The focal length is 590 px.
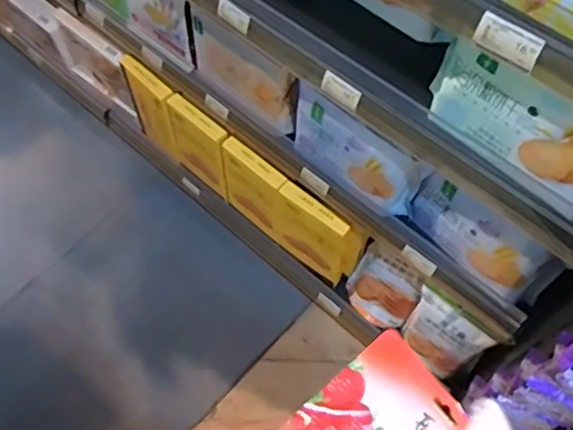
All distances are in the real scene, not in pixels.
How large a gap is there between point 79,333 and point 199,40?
3.563 feet

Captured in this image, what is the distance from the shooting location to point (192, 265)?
199.9 cm

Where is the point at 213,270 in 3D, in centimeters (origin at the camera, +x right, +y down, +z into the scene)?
(-25.2, 19.2, 202.3)

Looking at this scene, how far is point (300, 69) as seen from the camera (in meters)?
1.004

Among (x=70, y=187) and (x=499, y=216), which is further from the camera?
(x=70, y=187)

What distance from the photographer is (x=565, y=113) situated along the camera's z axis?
2.104ft

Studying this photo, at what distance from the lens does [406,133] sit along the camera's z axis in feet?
2.932

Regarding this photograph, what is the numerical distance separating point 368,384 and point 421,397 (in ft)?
0.132

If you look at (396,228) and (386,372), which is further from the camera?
(396,228)

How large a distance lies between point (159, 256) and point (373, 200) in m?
1.034

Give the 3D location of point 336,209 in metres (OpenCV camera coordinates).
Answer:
(0.105, -0.013, 1.231)

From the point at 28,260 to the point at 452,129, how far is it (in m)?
1.574

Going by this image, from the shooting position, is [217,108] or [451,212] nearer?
[451,212]

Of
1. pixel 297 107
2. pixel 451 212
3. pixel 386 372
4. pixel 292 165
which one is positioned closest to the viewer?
pixel 386 372

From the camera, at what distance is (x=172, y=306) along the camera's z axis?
2.000 meters

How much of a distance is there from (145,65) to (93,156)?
0.675 m

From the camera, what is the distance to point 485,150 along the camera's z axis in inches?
30.51

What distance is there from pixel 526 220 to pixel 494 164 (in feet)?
0.376

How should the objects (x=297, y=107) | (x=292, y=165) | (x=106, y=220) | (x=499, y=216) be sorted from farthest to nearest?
(x=106, y=220) → (x=292, y=165) → (x=297, y=107) → (x=499, y=216)

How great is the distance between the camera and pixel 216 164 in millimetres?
1534

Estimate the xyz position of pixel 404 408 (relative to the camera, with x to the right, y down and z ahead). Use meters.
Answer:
(0.083, 0.136, 0.411)

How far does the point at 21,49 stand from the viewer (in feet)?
6.545

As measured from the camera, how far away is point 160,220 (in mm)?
1959
